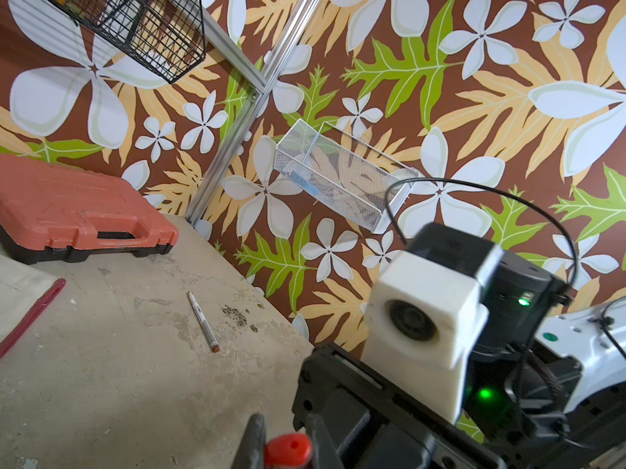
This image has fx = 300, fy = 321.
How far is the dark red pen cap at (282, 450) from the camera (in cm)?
7.8
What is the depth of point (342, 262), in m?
0.725
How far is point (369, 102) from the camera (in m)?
0.682
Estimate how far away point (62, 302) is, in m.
0.367
